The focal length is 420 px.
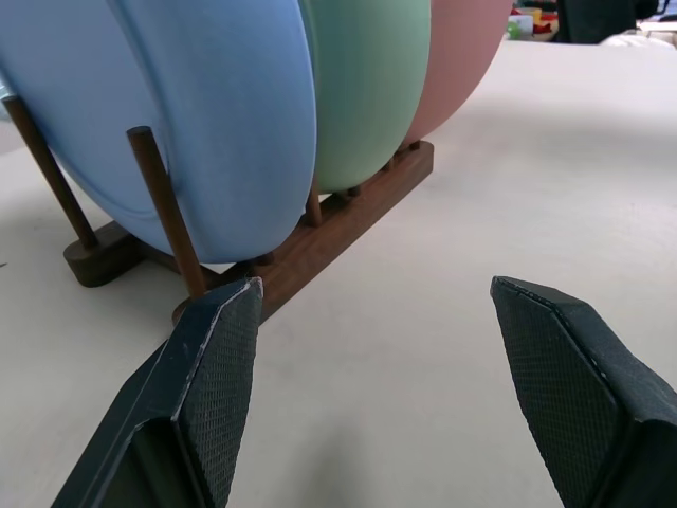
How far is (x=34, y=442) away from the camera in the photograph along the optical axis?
0.153m

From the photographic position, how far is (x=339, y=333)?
0.623 feet

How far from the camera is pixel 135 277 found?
0.769 ft

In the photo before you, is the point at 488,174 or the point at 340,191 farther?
the point at 488,174

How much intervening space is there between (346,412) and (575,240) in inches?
6.43

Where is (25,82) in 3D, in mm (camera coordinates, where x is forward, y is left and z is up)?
(180, 137, 76)

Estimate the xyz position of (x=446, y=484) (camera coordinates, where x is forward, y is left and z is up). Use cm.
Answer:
(13.3, -3.4, -7.3)

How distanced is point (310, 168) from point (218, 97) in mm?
41

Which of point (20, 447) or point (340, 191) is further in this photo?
point (340, 191)

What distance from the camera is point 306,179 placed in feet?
0.503

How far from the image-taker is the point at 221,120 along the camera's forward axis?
126 mm

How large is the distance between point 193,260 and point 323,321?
0.066 m

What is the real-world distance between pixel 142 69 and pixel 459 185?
0.727 ft

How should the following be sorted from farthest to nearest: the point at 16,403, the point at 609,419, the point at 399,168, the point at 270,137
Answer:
the point at 399,168, the point at 16,403, the point at 270,137, the point at 609,419

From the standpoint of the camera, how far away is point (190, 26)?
0.110 metres

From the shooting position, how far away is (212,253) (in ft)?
0.571

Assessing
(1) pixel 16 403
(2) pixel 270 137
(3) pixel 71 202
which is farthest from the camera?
(3) pixel 71 202

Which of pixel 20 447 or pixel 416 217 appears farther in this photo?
pixel 416 217

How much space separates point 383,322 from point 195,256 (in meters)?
0.088

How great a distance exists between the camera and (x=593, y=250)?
0.735 ft

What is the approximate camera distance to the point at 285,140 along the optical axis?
0.136 m

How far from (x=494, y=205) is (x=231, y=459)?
0.774ft

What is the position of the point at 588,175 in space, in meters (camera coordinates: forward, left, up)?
(0.290, -0.172, 0.056)
